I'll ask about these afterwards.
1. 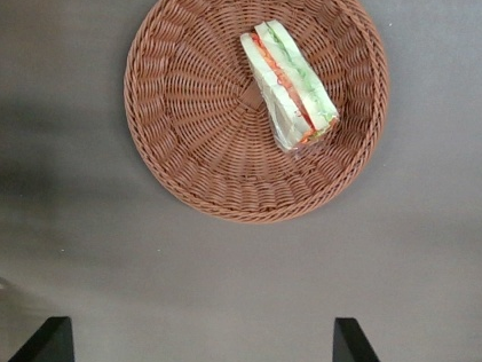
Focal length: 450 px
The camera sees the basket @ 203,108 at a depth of 54 cm.
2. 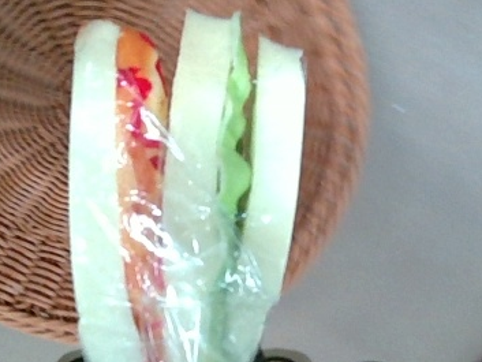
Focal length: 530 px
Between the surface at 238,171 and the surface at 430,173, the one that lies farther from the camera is the surface at 430,173.
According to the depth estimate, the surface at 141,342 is 10 cm from the camera.
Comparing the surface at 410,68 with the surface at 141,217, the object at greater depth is the surface at 410,68.
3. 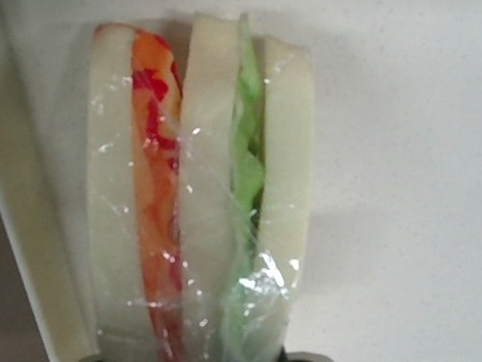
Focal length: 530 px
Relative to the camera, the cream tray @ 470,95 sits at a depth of 16 cm.
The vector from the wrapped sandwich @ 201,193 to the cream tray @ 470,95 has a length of 10 cm.
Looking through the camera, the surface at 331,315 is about 20 cm away.
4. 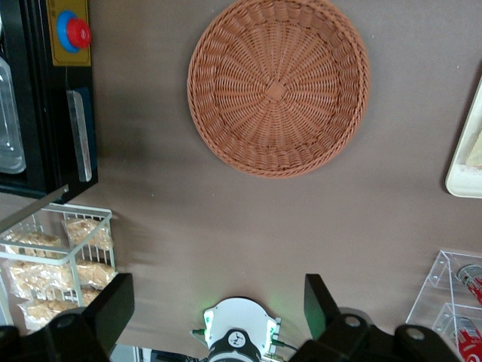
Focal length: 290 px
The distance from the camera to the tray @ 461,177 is 55 cm.
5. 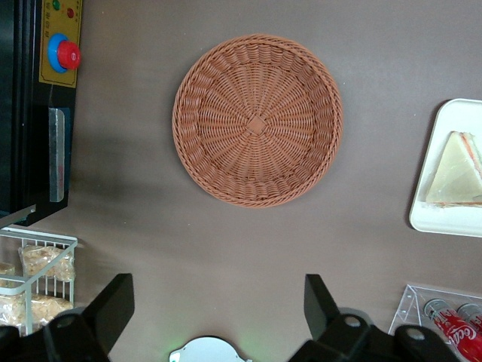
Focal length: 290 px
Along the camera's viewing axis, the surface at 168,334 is 69 cm out.
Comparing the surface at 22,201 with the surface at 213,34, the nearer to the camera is the surface at 22,201.
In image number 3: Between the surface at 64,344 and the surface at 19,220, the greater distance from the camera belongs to the surface at 64,344.
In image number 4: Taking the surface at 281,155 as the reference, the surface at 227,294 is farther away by 19 cm.
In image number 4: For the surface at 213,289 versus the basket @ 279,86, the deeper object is the surface at 213,289.
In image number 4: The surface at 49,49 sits 42 cm from the camera.
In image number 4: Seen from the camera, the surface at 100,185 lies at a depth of 64 cm.
